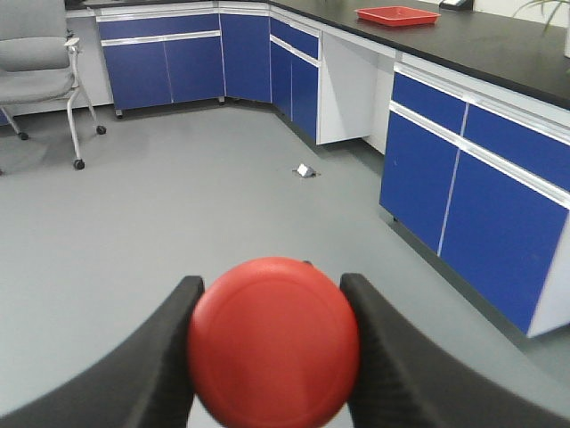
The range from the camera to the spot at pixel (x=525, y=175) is 116.5 cm.
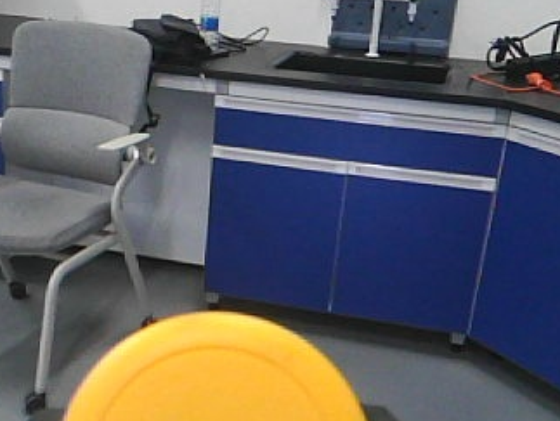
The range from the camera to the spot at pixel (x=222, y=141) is 251.2 cm.
